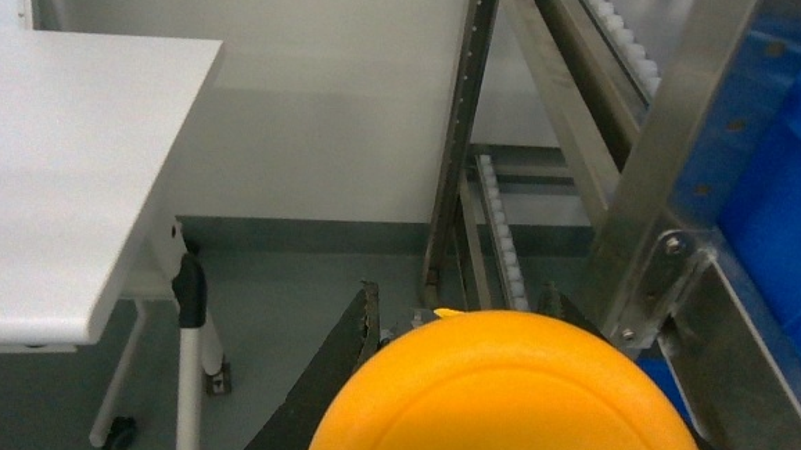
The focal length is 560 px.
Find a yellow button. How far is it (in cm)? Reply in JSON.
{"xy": [507, 411], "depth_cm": 6.4}
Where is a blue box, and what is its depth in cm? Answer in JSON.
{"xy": [785, 211], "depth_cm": 37.0}
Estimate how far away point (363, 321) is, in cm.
8.3
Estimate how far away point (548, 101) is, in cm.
60.9
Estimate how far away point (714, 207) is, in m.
0.377
